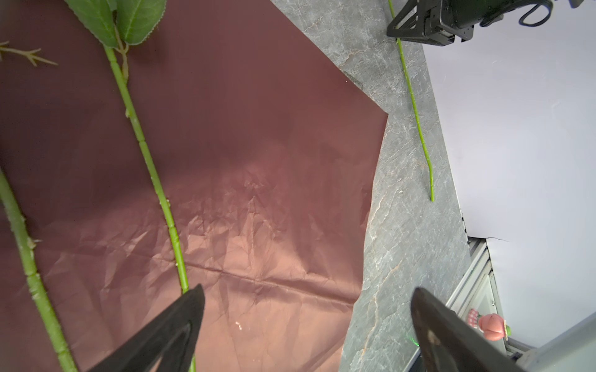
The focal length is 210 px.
Input: sideways offset the wrapping paper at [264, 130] vs gripper
Answer in cm. Return JSON. Use signs: + is right.
Output: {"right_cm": -3.7}
Input: wrist cam says up or down from the gripper axis for the wrapping paper? Return JSON.
Output: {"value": "up"}
Input: Looking at this photo, what's the depth of the wrapping paper? Answer in cm. Return JSON.
Output: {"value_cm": 22.4}
